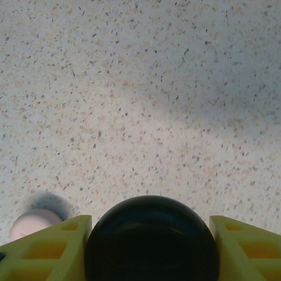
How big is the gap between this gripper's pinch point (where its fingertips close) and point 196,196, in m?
0.10

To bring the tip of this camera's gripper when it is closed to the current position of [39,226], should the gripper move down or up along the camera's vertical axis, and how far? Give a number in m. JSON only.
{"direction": "down", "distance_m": 0.037}

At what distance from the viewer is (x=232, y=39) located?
0.613ft

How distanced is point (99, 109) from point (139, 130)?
4.2 centimetres

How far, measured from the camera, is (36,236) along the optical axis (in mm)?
74

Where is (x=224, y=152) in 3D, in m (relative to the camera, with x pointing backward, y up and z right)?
(-0.183, -0.010, 0.068)

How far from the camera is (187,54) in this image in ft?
0.64

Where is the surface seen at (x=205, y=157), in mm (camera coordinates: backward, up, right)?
(-186, -14, 53)

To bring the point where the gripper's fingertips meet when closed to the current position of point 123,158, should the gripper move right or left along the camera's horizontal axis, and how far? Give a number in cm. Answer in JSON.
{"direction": "left", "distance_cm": 1.9}

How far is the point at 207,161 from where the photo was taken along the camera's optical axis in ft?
0.61

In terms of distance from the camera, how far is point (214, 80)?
0.617 ft

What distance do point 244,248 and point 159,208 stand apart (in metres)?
0.03

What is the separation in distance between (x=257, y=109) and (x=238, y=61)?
0.04 meters

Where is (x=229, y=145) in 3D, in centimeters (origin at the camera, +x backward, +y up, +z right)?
(-18.2, -0.4, 7.2)

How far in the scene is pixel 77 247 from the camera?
0.07m

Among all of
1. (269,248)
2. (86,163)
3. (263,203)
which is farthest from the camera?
(86,163)

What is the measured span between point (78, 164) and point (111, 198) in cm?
4.3

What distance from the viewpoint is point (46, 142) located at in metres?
0.22

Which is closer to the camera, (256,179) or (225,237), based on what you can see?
(225,237)

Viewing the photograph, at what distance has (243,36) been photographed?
0.18 meters

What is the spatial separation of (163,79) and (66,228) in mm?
151

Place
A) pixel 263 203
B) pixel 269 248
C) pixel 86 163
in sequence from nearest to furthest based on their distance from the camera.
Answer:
pixel 269 248 → pixel 263 203 → pixel 86 163

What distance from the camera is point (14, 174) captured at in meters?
0.22

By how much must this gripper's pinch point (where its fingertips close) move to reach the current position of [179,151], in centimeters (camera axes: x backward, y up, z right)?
(-9.8, 2.6, 2.7)

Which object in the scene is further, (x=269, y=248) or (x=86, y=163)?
(x=86, y=163)

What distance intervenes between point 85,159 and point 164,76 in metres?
0.10

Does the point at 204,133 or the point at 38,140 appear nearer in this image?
the point at 204,133
